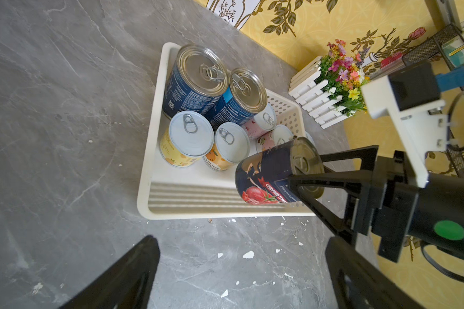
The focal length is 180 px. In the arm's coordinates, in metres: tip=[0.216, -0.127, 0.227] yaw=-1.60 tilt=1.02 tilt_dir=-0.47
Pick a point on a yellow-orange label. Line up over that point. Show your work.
Yellow-orange label: pixel (181, 161)
Where the gripper would land: (154, 235)
Offset right in the picture: about 0.015 m
Offset up in the picture: about 0.103 m
Picture right, in the arm's axes = (cos(yaw), sin(yaw)) = (cos(-1.60), sin(-1.60)) = (-0.029, -1.000)
Picture up, in the arm's axes = (-sin(yaw), cos(yaw)) = (1.000, -0.029)
Move = offset right * picture right + offset up * picture up = 0.015 * (-0.029, -1.000) + 0.103 * (1.000, -0.029) = (0.103, -0.018) m
Target = tip + move = (0.216, -0.127) + (0.103, -0.018) = (0.319, -0.145) m
Distance to move = sqrt(0.103^2 + (-0.018)^2) = 0.105 m
Lined up to begin with (within 0.02 m)? 0.105 >= 0.02, so no
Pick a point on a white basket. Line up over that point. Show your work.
White basket: pixel (193, 191)
Where the gripper would land: (154, 235)
Offset right in the picture: about 0.053 m
Offset up in the picture: about 0.066 m
Picture right, in the arm's axes = (cos(yaw), sin(yaw)) = (cos(-1.60), sin(-1.60)) = (-0.029, -1.000)
Picture up, in the arm's axes = (-sin(yaw), cos(yaw)) = (1.000, -0.029)
Move = offset right * picture right + offset up * picture up = 0.053 * (-0.029, -1.000) + 0.066 * (1.000, -0.029) = (0.064, -0.055) m
Target = tip + move = (0.216, -0.127) + (0.064, -0.055) = (0.280, -0.182) m
Distance to move = sqrt(0.064^2 + (-0.055)^2) = 0.084 m
Lined up to begin with (within 0.02 m)? 0.084 >= 0.02, so no
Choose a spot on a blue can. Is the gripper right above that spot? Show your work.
Blue can: pixel (196, 86)
Where the gripper would land: (154, 235)
Offset right in the picture: about 0.005 m
Offset up in the picture: about 0.187 m
Picture right, in the arm's axes = (cos(yaw), sin(yaw)) = (cos(-1.60), sin(-1.60)) = (-0.029, -1.000)
Picture up, in the arm's axes = (-sin(yaw), cos(yaw)) = (1.000, -0.029)
Move = offset right * picture right + offset up * picture up = 0.005 * (-0.029, -1.000) + 0.187 * (1.000, -0.029) = (0.187, -0.010) m
Target = tip + move = (0.216, -0.127) + (0.187, -0.010) = (0.403, -0.137) m
Distance to move = sqrt(0.187^2 + (-0.010)^2) = 0.187 m
Lined up (within 0.02 m)? 0.187 >= 0.02, so no
